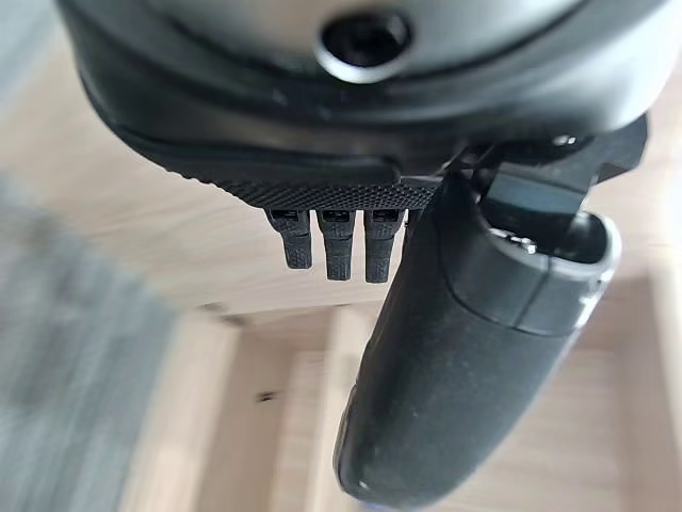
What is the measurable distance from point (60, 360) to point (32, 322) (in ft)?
0.243

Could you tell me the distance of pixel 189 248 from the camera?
1.489 ft

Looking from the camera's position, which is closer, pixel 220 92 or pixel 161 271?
pixel 220 92

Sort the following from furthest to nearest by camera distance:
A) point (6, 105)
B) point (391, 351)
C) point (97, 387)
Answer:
1. point (97, 387)
2. point (6, 105)
3. point (391, 351)

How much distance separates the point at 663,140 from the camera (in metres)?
0.231

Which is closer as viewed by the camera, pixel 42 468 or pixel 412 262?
pixel 412 262

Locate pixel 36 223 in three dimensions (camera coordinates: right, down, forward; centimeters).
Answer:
(-47.6, -6.5, 47.9)

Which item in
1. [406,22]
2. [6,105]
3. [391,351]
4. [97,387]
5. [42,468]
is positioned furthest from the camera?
[97,387]

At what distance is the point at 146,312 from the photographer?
0.660 metres

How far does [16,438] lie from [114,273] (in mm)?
278

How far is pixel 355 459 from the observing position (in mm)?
75

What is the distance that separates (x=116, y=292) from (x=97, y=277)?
1.78 inches

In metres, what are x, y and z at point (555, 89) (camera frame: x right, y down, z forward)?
(0.027, -0.025, 0.045)

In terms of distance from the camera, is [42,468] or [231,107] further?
[42,468]

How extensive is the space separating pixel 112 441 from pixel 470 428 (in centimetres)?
75.0

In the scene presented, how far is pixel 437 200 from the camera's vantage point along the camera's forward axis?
0.060 m

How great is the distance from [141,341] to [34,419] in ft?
0.621

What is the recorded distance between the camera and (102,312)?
596 mm

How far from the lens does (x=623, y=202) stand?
0.277m

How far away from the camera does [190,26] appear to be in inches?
1.62

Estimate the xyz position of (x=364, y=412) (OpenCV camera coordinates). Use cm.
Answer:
(0.2, 3.2, 7.2)

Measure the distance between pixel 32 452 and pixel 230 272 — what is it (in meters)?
0.416

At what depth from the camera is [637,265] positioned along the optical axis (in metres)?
0.329
